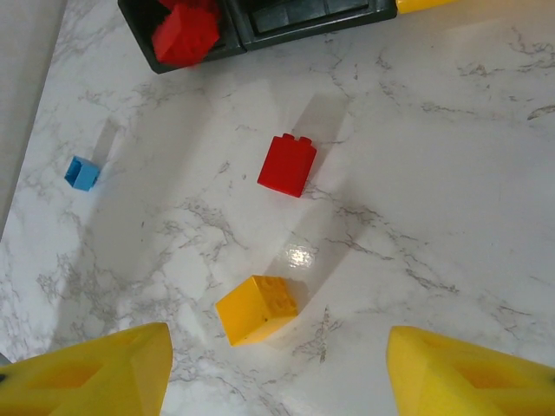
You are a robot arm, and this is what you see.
Operator: If the blue lego located at <81, 175> is pushed straight away from the red lego located at <288, 164>, which way does the blue lego located at <81, 175> slide in the image, left or right?
A. right
B. left
Robot: B
Operator: If the screen darkens row by row starting at the bottom, which of the yellow lego located at <258, 307> or the red lego located at <288, 164> goes dark first?
A. the yellow lego
B. the red lego
Robot: A
Operator: If the image were flipped so that up becomes down, which side of the red lego located at <288, 164> would the blue lego located at <81, 175> be on, left or right?
A. left
B. right
Robot: A
Operator: Were the photo printed and hung upside down on a wall, which of the yellow lego located at <258, 307> or the blue lego located at <81, 175> would be seen nearer the floor?
A. the yellow lego
B. the blue lego
Robot: B
